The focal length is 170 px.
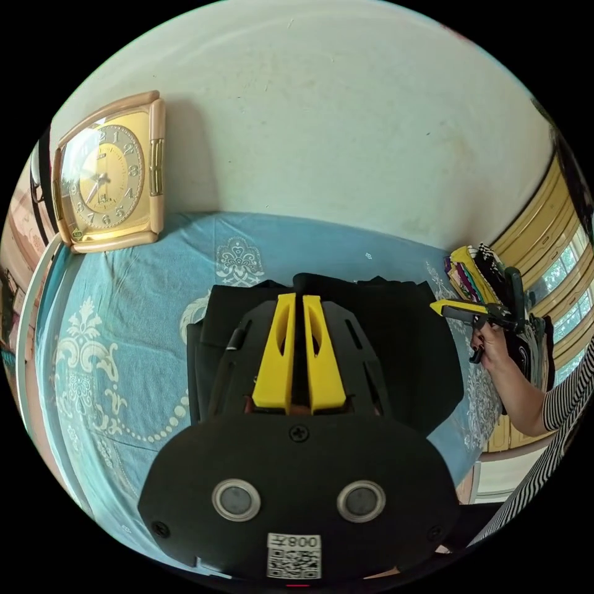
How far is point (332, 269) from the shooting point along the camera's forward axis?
0.512m

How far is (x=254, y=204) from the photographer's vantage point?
0.525 metres

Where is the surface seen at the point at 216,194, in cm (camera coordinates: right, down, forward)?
(-26.6, -35.0, 45.6)

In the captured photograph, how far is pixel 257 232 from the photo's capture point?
1.632ft

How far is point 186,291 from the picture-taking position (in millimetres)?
354

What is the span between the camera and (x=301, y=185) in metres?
0.498

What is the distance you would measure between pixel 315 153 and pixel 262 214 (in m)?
0.267

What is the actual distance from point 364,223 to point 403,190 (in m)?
0.227

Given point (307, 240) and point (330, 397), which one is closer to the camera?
point (330, 397)

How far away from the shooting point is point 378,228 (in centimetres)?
72.4

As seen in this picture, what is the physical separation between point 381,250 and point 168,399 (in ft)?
2.689

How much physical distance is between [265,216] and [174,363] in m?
0.513

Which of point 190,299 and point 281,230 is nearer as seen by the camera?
point 190,299

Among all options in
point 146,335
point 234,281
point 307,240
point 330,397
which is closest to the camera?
point 330,397

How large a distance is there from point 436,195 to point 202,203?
3.242 feet

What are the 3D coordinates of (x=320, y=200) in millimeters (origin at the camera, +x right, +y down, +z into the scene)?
(73, -373, 560)

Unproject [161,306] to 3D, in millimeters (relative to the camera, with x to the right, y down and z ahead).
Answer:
(-312, 6, 320)

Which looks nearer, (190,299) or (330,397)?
(330,397)

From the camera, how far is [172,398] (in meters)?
0.249

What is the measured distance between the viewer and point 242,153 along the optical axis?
1.197 feet

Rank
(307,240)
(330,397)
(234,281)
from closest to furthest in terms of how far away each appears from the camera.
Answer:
1. (330,397)
2. (234,281)
3. (307,240)

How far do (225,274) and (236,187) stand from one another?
300mm

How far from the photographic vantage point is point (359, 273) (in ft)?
1.765
